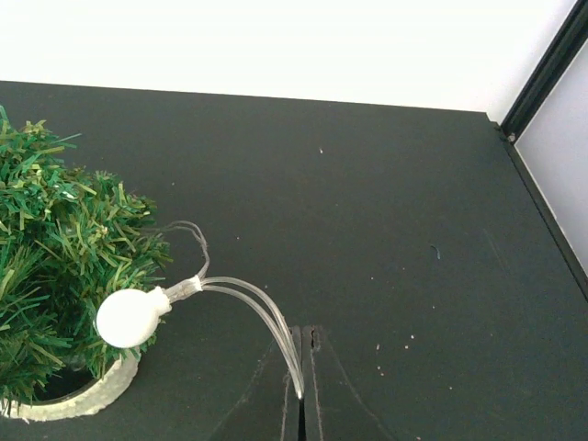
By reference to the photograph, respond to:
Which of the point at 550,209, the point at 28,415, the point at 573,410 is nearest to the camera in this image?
the point at 28,415

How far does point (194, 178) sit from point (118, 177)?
107mm

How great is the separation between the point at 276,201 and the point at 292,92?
0.258 m

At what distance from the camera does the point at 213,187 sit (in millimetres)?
503

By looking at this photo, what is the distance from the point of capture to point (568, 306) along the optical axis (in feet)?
1.367

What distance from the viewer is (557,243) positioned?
47.7cm

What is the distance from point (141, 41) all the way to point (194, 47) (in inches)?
3.41

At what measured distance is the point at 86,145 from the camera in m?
0.544

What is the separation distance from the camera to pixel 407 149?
0.582 metres

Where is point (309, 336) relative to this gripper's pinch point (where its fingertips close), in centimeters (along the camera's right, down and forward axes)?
(0.2, -0.6, -1.1)

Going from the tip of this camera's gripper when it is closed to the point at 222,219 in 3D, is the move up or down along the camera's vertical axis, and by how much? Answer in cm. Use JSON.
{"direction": "up", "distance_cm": 3.7}

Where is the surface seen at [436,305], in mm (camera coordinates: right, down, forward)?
(167, 95, 408)

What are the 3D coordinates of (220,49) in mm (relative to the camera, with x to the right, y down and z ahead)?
(-114, -284, 589)

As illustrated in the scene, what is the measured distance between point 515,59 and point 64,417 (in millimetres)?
767

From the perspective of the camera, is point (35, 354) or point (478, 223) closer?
point (35, 354)

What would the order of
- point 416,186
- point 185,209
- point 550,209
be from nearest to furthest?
point 185,209 → point 416,186 → point 550,209

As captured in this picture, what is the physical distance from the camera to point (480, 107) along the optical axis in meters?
0.659

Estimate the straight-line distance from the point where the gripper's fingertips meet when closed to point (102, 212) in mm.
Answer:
149

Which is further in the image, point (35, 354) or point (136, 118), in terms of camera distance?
point (136, 118)

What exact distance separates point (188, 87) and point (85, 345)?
0.533 metres

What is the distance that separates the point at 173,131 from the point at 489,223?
1.612ft

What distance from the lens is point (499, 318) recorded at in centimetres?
40.2

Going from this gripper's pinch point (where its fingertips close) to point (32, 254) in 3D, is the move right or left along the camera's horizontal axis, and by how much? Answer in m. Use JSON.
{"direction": "left", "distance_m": 0.134}

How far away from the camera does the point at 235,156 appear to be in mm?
546

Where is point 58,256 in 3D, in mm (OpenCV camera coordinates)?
(-123, 19, 188)

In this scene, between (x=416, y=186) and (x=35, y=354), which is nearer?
(x=35, y=354)

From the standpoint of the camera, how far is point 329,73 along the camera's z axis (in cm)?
61.9
